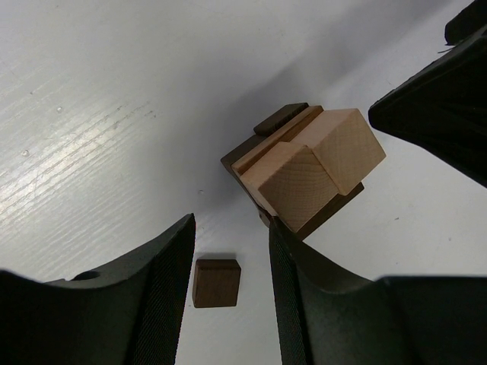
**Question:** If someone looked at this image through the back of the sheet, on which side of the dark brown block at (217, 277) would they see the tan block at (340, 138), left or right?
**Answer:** left

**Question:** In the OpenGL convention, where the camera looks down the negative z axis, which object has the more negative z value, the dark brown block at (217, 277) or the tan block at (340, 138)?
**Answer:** the dark brown block

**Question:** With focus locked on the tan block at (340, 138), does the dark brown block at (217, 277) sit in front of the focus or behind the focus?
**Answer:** behind the focus

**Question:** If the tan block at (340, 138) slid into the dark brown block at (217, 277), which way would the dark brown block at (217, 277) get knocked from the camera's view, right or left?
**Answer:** left

